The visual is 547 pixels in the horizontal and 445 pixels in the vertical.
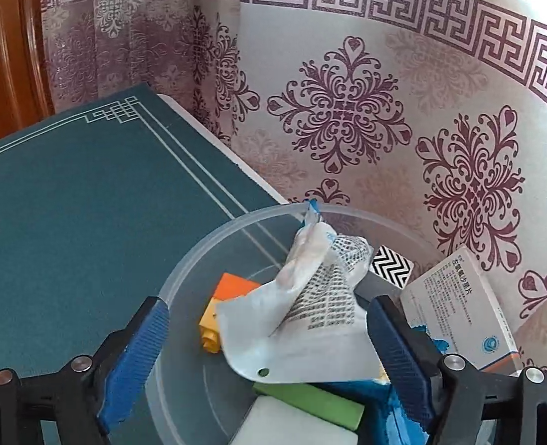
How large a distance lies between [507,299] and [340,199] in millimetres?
225

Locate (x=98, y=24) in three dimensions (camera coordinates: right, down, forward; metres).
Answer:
(-0.240, -0.270, 0.305)

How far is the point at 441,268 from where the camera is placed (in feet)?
0.625

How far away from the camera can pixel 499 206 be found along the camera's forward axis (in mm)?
164

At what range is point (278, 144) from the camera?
301mm

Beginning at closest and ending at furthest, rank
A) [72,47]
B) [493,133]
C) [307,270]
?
[307,270] < [493,133] < [72,47]

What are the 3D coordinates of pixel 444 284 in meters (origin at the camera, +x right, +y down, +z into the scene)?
(0.116, 0.042, 0.183)

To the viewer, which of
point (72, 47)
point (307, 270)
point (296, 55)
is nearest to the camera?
point (307, 270)

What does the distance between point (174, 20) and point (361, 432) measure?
505 millimetres

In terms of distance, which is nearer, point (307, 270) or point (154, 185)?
point (307, 270)

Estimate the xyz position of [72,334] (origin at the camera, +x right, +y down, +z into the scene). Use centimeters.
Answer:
(-13.6, 7.7, 16.6)

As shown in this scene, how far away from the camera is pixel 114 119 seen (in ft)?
1.157

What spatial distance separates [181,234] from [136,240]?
0.037 meters

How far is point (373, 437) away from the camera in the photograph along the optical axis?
135mm

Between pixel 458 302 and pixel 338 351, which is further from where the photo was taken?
pixel 458 302

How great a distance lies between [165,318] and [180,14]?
0.429 meters

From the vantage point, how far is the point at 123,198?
258 mm

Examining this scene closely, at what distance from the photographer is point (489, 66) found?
0.161 meters

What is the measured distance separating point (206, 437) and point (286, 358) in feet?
0.207

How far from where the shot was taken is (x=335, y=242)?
0.578 feet

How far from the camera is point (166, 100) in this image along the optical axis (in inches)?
16.14

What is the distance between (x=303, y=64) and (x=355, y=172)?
13.0 cm
